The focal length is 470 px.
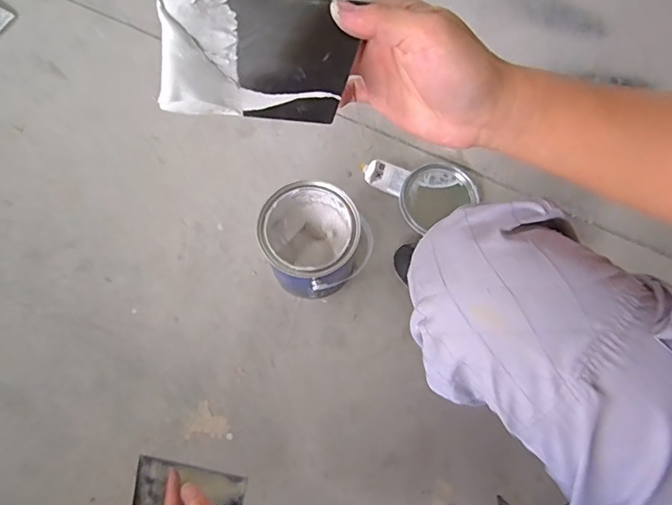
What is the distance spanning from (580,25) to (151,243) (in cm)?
93.5

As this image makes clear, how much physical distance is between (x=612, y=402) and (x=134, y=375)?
0.672m

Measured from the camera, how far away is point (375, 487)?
712 mm

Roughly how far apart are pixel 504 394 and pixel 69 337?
712 millimetres

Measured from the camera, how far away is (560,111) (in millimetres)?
308

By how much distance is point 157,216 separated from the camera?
82.9cm

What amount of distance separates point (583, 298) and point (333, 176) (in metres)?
0.607

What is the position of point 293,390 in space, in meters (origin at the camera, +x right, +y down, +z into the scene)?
(-0.070, 0.221, 0.751)

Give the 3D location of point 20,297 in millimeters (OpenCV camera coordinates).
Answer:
(-547, 78, 784)

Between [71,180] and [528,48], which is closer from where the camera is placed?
[71,180]

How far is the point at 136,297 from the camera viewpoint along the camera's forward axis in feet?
2.587

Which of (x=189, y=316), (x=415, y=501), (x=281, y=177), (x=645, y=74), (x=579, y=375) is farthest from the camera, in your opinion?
(x=645, y=74)

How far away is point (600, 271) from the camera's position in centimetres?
33.7

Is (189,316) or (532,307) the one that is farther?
(189,316)

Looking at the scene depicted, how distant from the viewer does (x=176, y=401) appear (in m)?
0.738

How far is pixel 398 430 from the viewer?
0.731 metres

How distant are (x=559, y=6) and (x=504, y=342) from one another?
908 mm

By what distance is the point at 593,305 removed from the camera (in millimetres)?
318

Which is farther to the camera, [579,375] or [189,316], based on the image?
[189,316]

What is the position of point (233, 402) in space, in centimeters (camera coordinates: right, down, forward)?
(-16.5, 24.1, 74.5)

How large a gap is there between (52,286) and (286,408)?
1.512 feet

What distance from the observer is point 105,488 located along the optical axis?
0.707 metres

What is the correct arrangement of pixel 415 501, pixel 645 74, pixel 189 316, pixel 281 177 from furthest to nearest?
1. pixel 645 74
2. pixel 281 177
3. pixel 189 316
4. pixel 415 501
